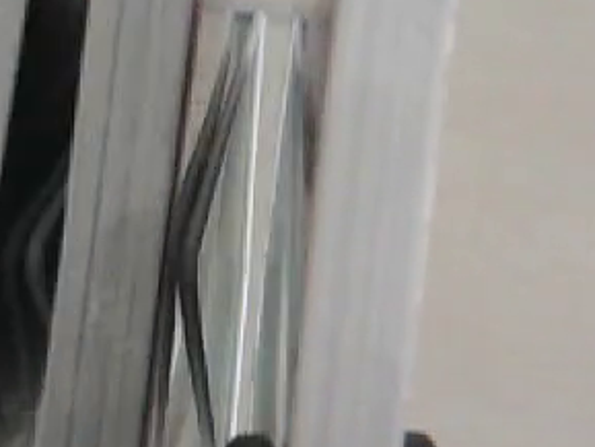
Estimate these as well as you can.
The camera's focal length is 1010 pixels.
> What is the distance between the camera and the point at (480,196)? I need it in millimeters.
approx. 377 millimeters
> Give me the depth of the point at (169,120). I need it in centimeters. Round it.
approx. 17 centimeters
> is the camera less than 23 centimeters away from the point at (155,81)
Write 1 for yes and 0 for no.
1
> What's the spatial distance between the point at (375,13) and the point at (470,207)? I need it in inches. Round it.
approx. 11 inches
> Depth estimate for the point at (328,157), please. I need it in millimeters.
approx. 99 millimeters
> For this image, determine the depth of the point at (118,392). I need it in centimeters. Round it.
approx. 16 centimeters
